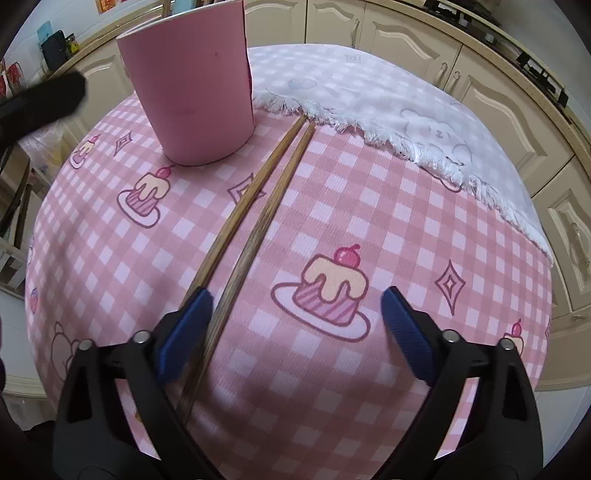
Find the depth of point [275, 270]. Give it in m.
0.122 m

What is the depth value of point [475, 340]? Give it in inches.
3.9 in

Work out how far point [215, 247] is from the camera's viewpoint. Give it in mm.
125 mm

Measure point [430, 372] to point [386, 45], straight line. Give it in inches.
35.3 in

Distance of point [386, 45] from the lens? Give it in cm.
56.5 cm

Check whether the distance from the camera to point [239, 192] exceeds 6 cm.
Yes

